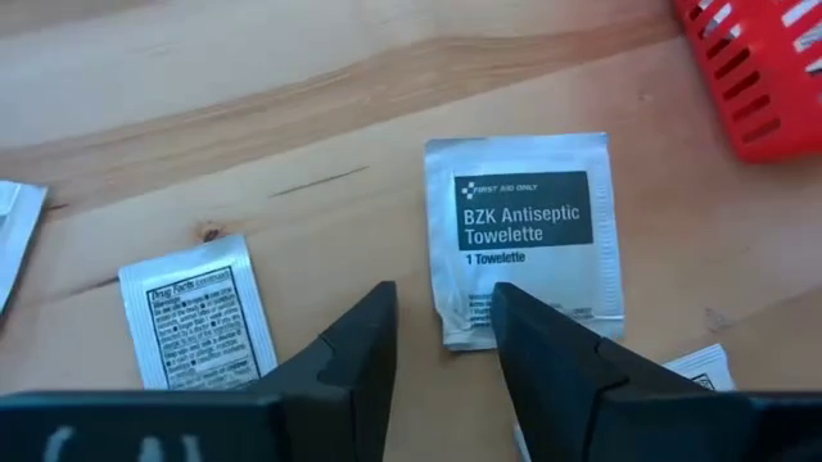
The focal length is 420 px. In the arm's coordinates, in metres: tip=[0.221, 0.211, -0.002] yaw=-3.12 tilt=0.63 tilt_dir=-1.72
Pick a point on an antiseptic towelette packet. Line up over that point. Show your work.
Antiseptic towelette packet: pixel (525, 231)
Where the gripper would land: (452, 308)
Gap right in the picture ≈ 0.017 m
Gap up in the picture ≈ 0.019 m
Picture right, in the arm's axes = (cos(yaw), sin(yaw)) = (cos(-3.12), sin(-3.12)) = (-1.000, -0.022)
Picture up, in the arm's axes = (-sin(yaw), cos(yaw)) = (0.022, -1.000)
Move = gap right * picture right + gap up * picture up = 0.017 * (-1.000, -0.022) + 0.019 * (0.022, -1.000) = (-0.017, -0.019) m
Target = tip + move = (0.221, 0.211) + (-0.017, -0.019) = (0.204, 0.192) m
Length of the move = sqrt((-0.017)^2 + (-0.019)^2) = 0.025 m
Lined up before moving (within 0.02 m)? 0.025 >= 0.02, so no
